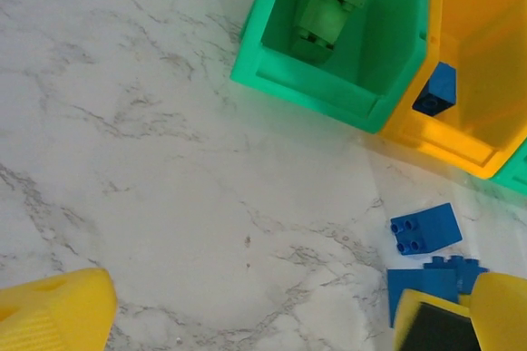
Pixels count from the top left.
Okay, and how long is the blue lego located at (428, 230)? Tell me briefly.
Roughly 4.8 centimeters at its longest.
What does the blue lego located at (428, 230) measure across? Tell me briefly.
I'd estimate 3.1 centimeters.
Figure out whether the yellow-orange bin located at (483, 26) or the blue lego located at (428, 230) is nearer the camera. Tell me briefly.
It's the blue lego.
